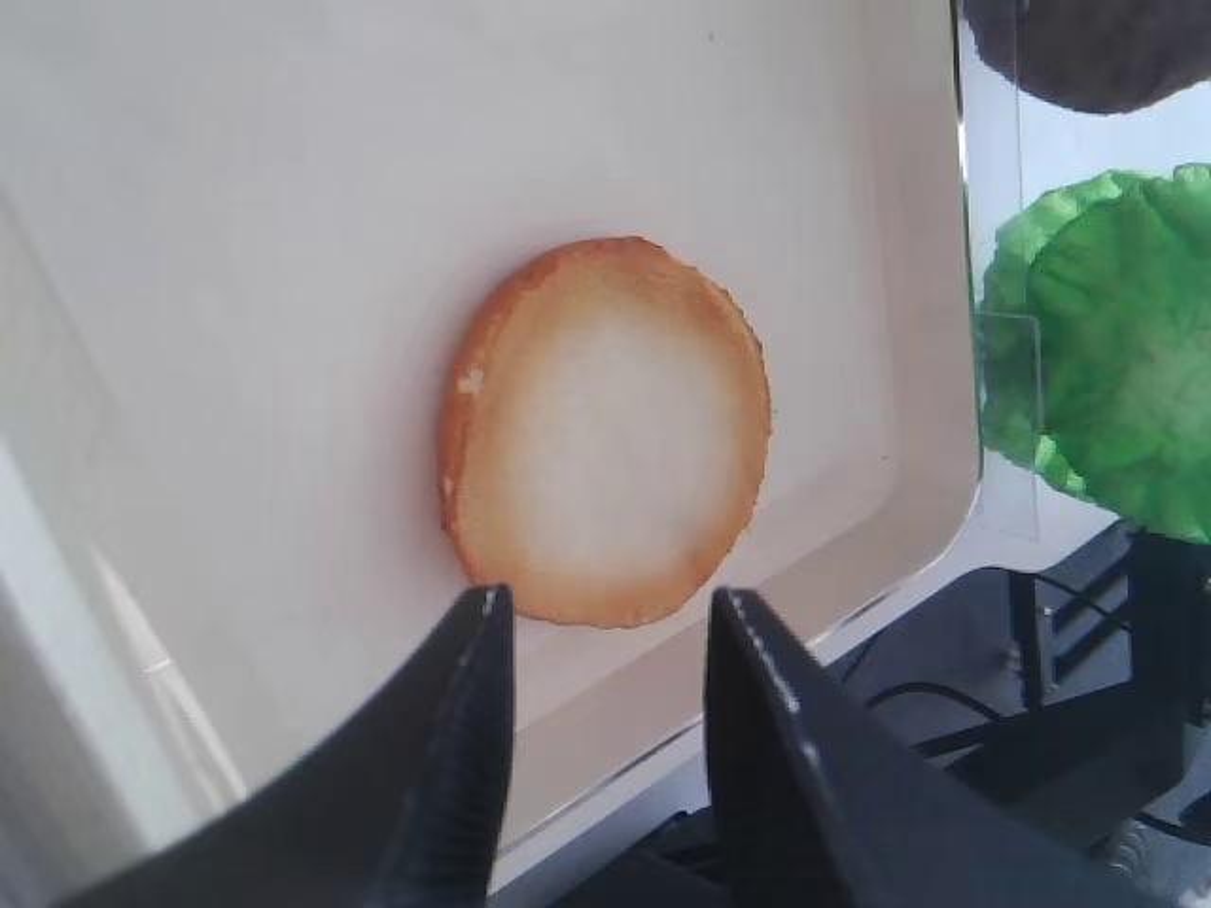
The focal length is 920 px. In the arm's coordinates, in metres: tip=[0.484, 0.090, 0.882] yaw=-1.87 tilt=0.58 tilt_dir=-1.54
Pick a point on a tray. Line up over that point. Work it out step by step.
Tray: pixel (271, 199)
Going straight down, the gripper lands at: (362, 462)
Offset right in the image ≈ -0.016 m
Offset up in the image ≈ 0.057 m
Image right, in the arm's axes = (cos(yaw), sin(yaw)) = (cos(-1.87), sin(-1.87)) = (-0.295, -0.956)
Image up, in the arm's axes = (-sin(yaw), cos(yaw)) = (0.956, -0.295)
Move = offset right × image right + offset up × image up = -0.016 × (-0.295, -0.956) + 0.057 × (0.956, -0.295) = (0.059, -0.002) m
New position = tip + move = (0.484, 0.090) + (0.059, -0.002) = (0.543, 0.088) m
Distance to move = √(0.059² + (-0.002)²) = 0.059 m
Lined up to begin with (within 0.02 m)? 0.059 ≥ 0.02, so no
